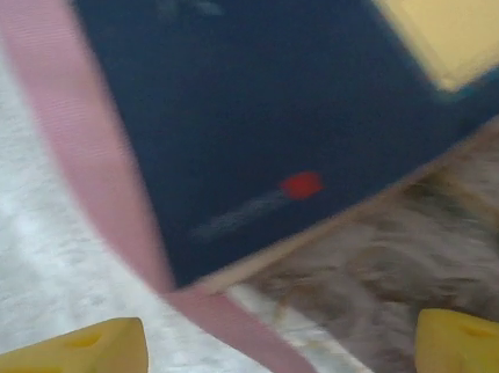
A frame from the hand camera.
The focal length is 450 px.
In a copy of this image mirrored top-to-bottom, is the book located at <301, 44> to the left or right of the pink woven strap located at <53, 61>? right
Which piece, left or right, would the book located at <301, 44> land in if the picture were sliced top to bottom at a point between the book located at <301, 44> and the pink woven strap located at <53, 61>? right
